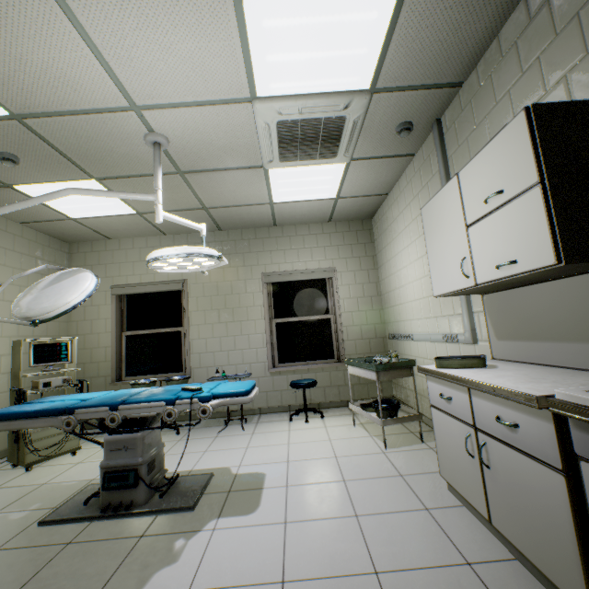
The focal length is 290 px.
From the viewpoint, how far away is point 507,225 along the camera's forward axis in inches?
63.3

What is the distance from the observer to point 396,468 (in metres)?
2.70

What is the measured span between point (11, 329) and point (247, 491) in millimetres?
4147

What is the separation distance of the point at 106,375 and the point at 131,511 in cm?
344

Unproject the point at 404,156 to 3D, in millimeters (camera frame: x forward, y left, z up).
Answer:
(3545, -1324, 1656)

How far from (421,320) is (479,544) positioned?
2367mm

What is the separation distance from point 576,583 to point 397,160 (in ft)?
12.2

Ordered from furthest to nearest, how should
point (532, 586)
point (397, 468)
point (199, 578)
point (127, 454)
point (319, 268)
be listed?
point (319, 268) > point (397, 468) > point (127, 454) > point (199, 578) > point (532, 586)

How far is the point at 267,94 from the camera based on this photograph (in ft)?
8.05

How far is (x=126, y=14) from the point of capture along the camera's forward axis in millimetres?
1778

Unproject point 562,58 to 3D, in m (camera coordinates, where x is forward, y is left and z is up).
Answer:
(1.65, -1.51, 1.33)

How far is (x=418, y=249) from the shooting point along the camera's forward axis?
366 centimetres

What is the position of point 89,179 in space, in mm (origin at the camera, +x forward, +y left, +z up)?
(3467, 2411, 1360)

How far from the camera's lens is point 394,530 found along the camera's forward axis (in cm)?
189

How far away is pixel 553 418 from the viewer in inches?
48.4

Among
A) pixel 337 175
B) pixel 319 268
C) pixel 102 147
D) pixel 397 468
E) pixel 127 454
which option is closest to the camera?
pixel 127 454

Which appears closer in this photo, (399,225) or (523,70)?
(523,70)

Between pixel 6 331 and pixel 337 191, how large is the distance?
5063 mm

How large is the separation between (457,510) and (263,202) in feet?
13.4

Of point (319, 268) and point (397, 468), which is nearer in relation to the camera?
point (397, 468)

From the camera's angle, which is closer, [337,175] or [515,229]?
[515,229]

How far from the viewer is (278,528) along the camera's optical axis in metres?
2.00

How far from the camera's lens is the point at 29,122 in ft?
8.34
